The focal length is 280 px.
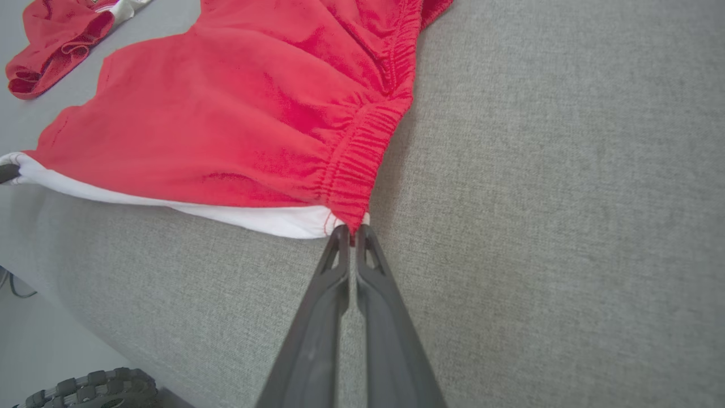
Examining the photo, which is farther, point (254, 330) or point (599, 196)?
point (254, 330)

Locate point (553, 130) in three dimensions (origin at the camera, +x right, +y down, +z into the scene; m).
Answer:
(0.088, -0.034, 0.125)

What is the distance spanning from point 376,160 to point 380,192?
1.7cm

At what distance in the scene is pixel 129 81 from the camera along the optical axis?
215mm

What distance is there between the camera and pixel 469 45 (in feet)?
0.53

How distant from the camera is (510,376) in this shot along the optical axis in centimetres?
9.7

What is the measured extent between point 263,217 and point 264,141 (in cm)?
4.1

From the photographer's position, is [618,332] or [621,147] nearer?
[618,332]

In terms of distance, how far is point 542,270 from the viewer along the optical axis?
4.17 inches

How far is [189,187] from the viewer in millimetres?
156

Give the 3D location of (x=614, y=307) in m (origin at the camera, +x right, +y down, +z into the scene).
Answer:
(0.091, 0.038, 0.096)

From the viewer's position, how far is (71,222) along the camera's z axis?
0.20 m

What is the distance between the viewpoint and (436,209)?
12.5 cm

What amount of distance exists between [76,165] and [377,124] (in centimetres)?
22.2

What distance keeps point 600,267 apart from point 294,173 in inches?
5.27

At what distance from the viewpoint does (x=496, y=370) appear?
0.325 feet

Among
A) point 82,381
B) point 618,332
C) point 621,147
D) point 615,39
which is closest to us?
point 618,332

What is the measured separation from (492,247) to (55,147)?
30.7 cm

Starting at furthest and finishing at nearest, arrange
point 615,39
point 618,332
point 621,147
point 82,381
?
point 82,381, point 615,39, point 621,147, point 618,332

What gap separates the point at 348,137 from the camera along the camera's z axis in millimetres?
133

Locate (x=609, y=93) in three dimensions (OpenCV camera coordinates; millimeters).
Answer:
(118, -52, 126)

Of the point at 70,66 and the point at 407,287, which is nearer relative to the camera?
the point at 407,287

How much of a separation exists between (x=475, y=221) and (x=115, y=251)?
0.723 feet
